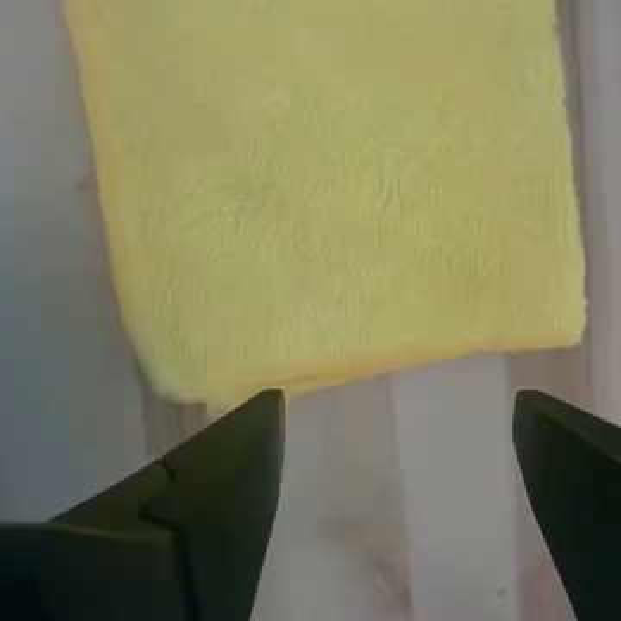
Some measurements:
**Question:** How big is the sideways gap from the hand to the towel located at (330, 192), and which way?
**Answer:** 1.6 cm to the left

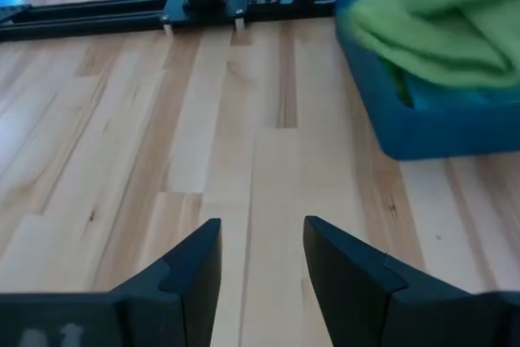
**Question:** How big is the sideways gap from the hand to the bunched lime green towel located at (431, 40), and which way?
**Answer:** 16.2 cm to the right

